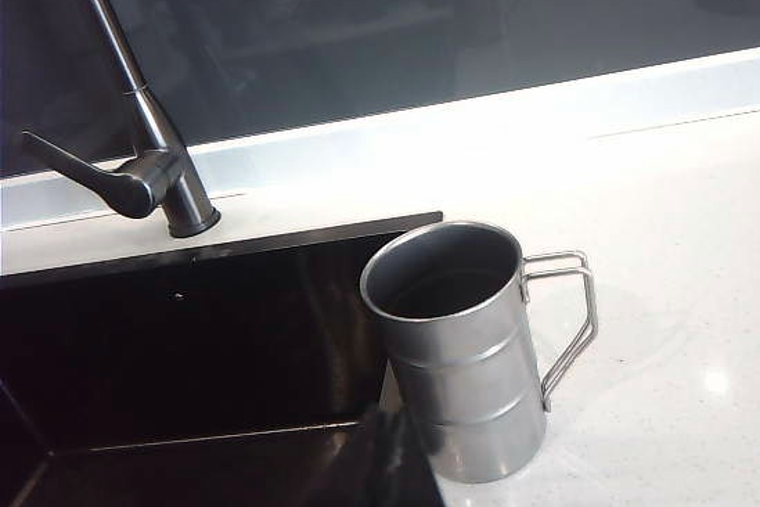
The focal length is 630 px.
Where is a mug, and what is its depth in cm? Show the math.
Location: (445, 290)
Endpoints: (452, 222), (540, 443)
Apparent size = sqrt((540 - 452)^2 + (443 - 222)^2) = 238 px
Physical size ≈ 11.7 cm
Depth = focal length * physical size / apparent size = 630 * 11.7 / 238 = 31.0 cm
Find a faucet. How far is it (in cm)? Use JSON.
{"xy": [158, 176], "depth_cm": 54.1}
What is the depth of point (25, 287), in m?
0.552
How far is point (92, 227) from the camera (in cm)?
65.3
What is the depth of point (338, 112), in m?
0.632
